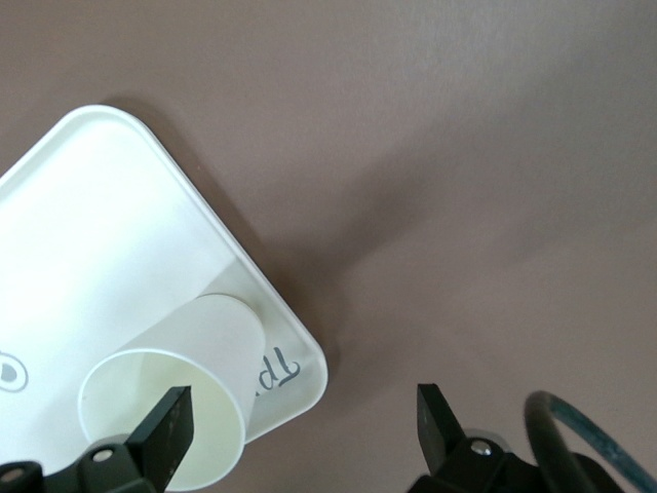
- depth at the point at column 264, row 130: 0.22 m
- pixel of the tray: column 93, row 236
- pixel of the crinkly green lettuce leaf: Not in view
